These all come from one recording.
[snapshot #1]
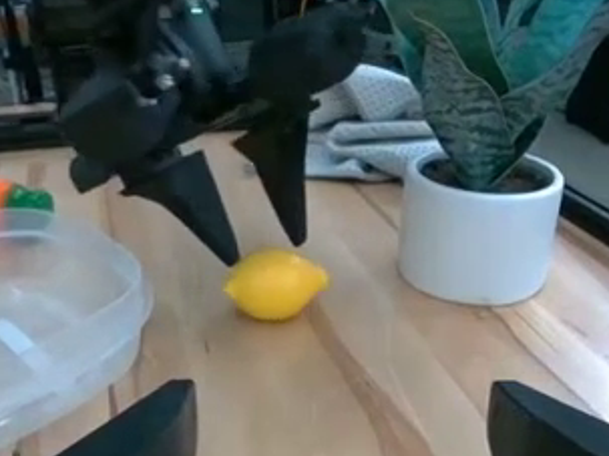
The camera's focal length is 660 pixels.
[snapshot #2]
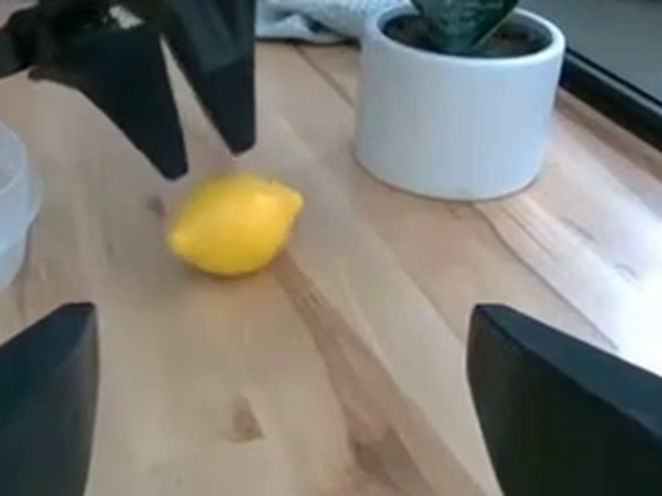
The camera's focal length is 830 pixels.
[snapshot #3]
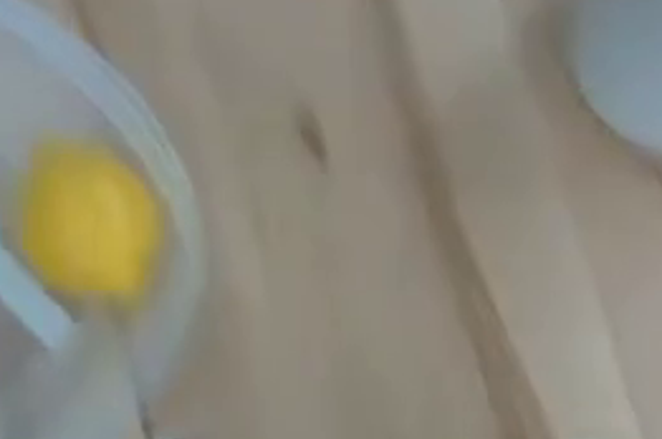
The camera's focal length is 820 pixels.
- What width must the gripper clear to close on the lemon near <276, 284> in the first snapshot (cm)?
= 4.8
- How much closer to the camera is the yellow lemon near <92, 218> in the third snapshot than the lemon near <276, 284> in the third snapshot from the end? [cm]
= 13.2
